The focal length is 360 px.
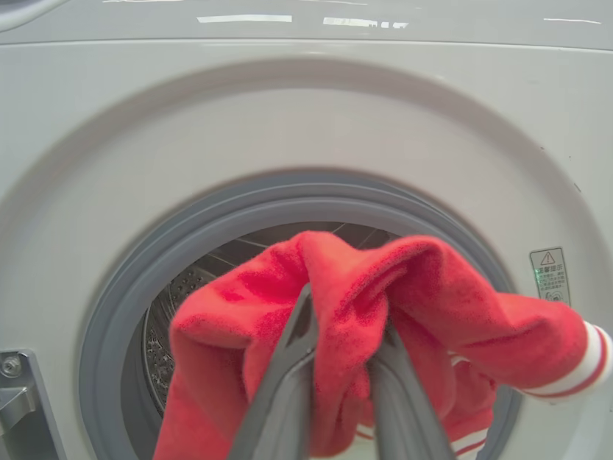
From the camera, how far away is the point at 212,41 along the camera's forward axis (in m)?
0.182

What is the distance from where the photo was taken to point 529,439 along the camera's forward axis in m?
0.264

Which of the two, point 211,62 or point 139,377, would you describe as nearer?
point 211,62

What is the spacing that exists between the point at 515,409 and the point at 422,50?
25.9 centimetres

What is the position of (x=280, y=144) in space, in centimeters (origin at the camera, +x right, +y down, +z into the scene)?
(-1.4, -4.7, 20.3)

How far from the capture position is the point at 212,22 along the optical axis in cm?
17.9

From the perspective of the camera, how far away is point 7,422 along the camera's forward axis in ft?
0.678

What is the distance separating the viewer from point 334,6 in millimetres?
181

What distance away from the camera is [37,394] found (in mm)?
224

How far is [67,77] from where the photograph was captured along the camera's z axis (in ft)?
0.600

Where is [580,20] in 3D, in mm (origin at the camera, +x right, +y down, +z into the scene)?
(156, -120, 187)

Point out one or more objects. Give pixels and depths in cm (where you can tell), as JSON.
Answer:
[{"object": "grey seal", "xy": [105, 324], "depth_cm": 22.1}, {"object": "fabric", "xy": [450, 302]}, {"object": "door hinge bracket", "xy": [9, 405], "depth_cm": 20.9}]

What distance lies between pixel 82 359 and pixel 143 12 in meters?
0.199

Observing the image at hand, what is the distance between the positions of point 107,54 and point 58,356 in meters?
0.177

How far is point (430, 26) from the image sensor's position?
183 millimetres

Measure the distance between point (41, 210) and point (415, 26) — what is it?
0.224 m

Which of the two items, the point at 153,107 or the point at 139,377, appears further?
the point at 139,377

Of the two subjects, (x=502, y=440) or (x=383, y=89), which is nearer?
(x=383, y=89)
